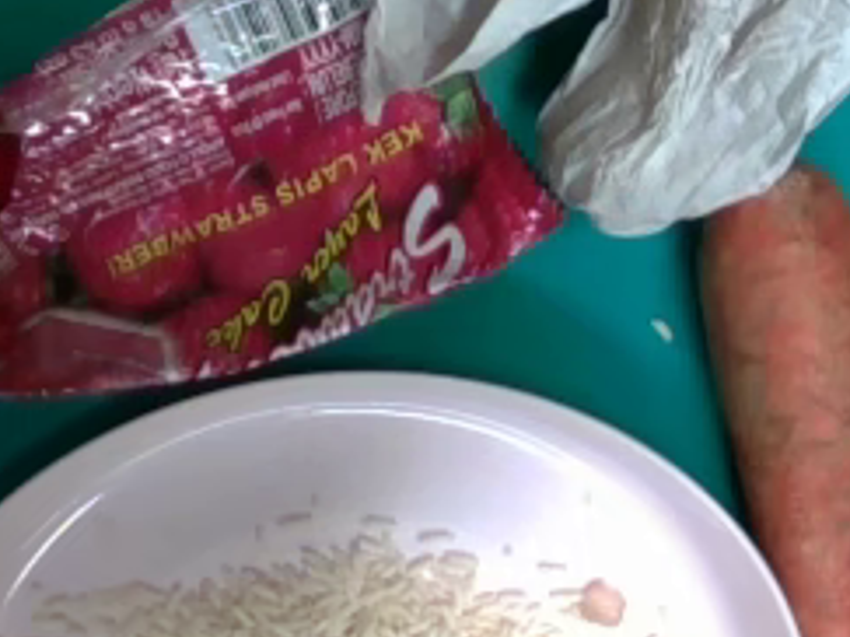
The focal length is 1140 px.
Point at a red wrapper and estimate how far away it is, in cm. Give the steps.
Location: (152, 222)
Edges: (17, 82), (140, 384)
Size in pixels = √((140 − 17)² + (384 − 82)²) = 326 px
Actual size ≈ 5.1 cm
Distance from the camera = focal length × actual size ÷ size in pixels = 1140 × 5.1 ÷ 326 = 17.8 cm
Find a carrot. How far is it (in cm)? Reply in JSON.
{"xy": [781, 243], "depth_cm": 18.9}
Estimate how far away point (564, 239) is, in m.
0.209
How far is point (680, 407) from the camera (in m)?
0.222
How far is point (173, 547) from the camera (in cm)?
21.6
